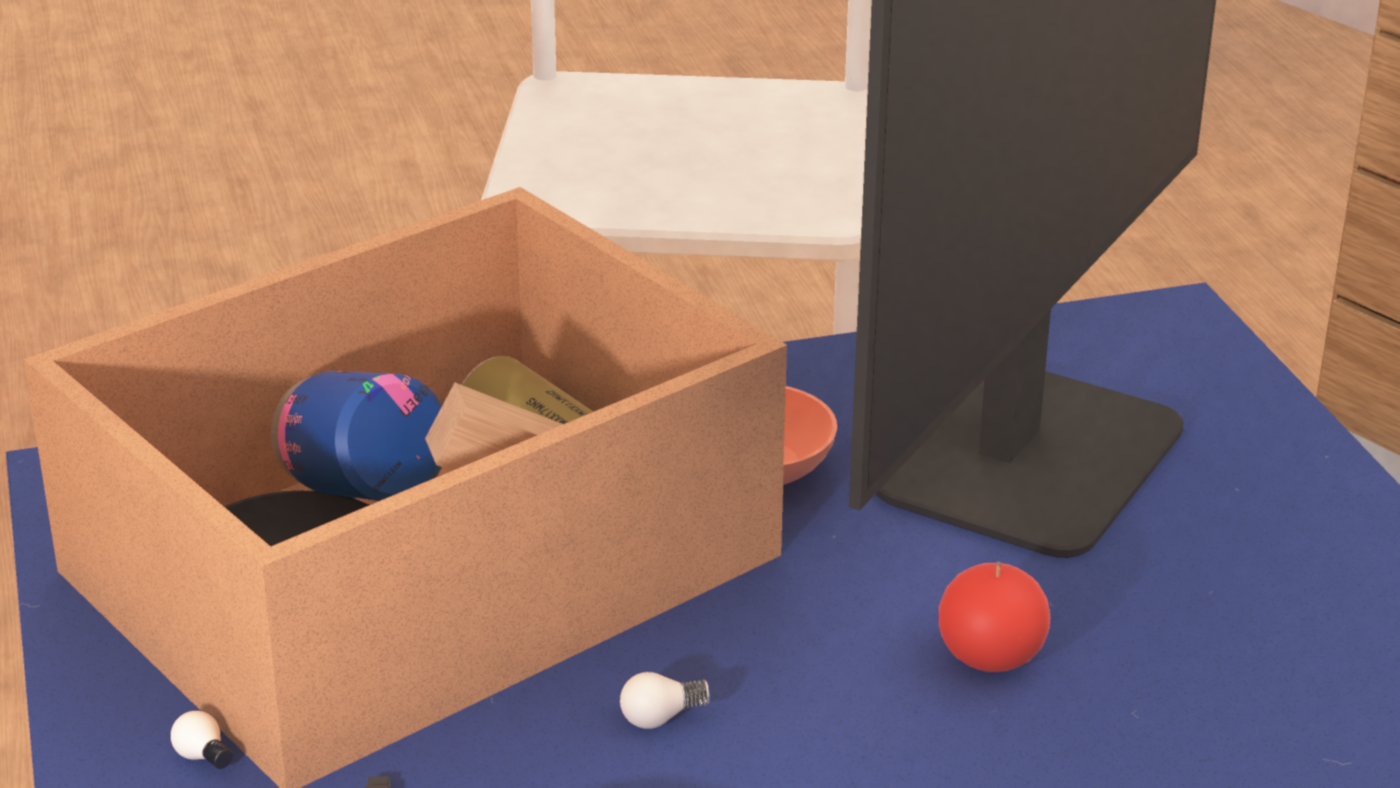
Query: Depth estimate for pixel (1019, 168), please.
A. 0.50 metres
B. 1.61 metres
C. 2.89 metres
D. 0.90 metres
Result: B. 1.61 metres
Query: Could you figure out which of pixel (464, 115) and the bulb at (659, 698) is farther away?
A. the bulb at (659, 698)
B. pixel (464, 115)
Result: B. pixel (464, 115)
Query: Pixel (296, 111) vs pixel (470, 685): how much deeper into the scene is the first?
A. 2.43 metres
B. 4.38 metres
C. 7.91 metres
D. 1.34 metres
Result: A. 2.43 metres
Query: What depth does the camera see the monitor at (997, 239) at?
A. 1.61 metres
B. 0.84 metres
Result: A. 1.61 metres
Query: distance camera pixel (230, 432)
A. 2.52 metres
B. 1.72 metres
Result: B. 1.72 metres
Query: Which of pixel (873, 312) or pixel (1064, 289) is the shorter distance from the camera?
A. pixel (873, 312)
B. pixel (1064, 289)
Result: A. pixel (873, 312)
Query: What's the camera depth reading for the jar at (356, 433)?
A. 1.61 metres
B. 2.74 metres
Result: A. 1.61 metres
